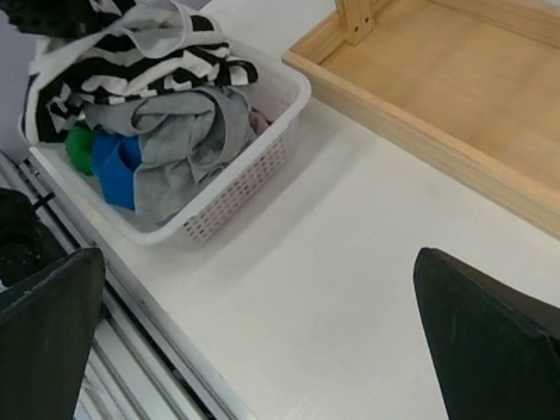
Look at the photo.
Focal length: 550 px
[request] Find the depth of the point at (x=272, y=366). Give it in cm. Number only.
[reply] 55.3
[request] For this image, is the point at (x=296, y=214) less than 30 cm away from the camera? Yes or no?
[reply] No
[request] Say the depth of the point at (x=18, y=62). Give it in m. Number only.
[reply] 0.820
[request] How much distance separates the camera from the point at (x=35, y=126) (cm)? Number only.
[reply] 57.4
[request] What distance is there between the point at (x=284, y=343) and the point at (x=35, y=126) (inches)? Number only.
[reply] 13.7
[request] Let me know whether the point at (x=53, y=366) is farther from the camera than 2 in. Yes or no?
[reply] Yes
